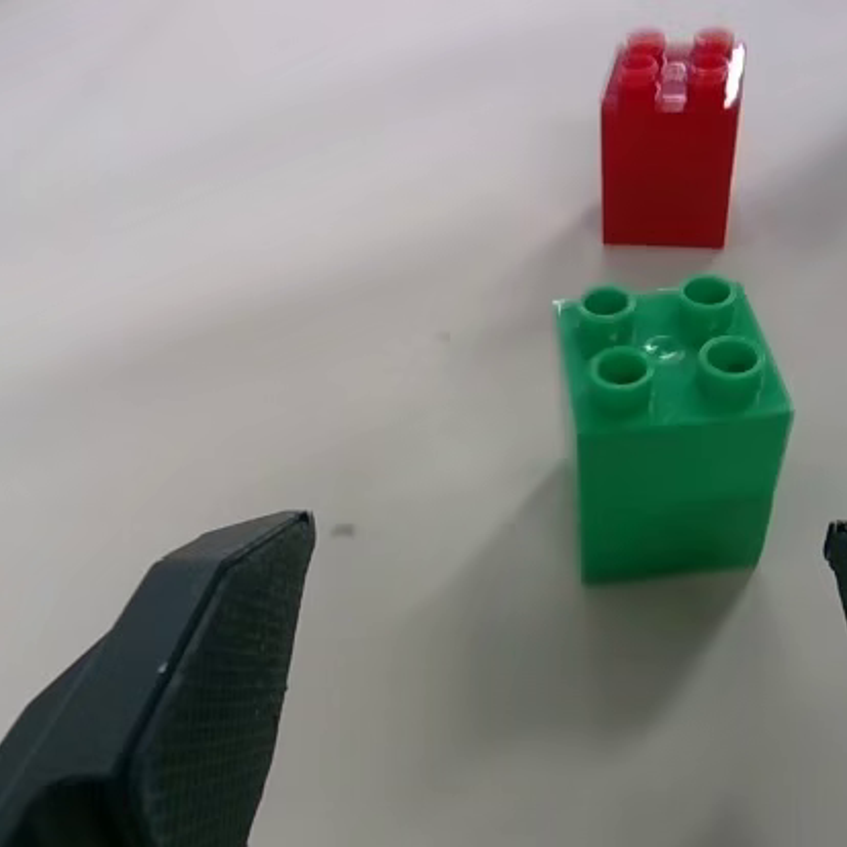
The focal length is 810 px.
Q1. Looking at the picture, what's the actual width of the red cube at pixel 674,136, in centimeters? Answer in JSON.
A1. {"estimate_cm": 3.0}

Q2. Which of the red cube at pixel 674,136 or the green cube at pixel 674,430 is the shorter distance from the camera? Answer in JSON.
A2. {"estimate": "green cube"}

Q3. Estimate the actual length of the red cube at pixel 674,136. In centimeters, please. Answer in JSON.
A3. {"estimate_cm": 5.1}

